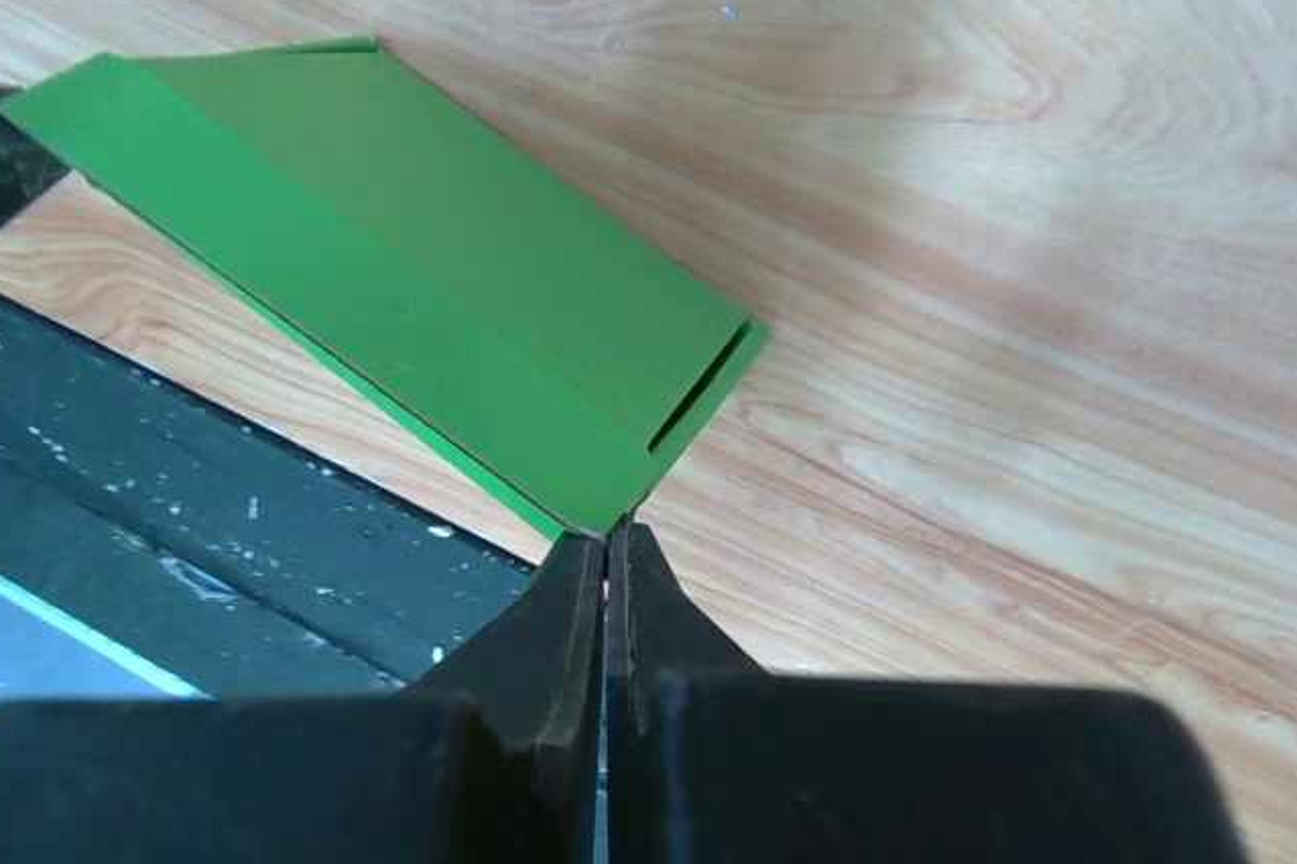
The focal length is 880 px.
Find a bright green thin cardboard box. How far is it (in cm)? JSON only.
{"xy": [525, 332], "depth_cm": 15.7}
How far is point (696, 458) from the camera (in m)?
0.237
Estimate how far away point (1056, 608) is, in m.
0.218
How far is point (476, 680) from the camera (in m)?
0.080
